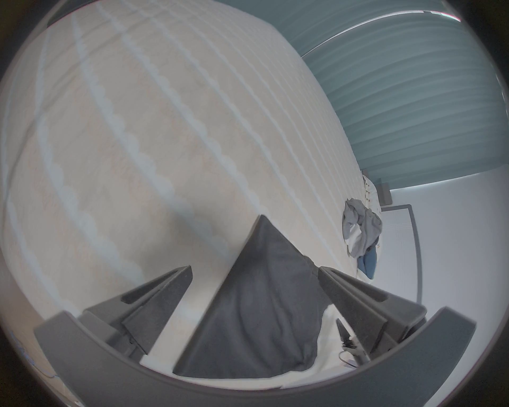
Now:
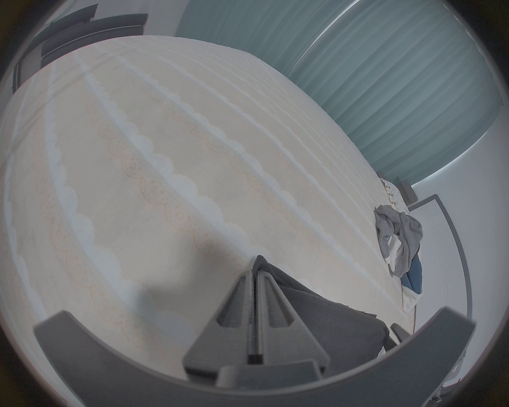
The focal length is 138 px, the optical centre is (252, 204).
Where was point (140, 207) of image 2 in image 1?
[203, 174]
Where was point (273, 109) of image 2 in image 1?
[284, 102]
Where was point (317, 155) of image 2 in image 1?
[310, 148]
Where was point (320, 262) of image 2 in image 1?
[295, 224]
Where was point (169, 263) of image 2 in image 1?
[220, 209]
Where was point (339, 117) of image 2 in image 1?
[341, 109]
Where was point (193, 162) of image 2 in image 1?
[231, 147]
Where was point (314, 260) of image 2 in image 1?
[292, 222]
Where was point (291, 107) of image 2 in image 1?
[299, 98]
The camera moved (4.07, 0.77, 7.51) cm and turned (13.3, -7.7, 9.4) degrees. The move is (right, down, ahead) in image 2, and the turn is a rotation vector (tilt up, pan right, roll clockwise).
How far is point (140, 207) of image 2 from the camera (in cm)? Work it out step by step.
In image 1: (203, 174)
Lens distortion: too large to triangulate
Depth by eye ≈ 7.9 cm
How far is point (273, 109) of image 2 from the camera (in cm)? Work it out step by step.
In image 1: (284, 102)
Lens distortion: too large to triangulate
Depth by eye ≈ 26.2 cm
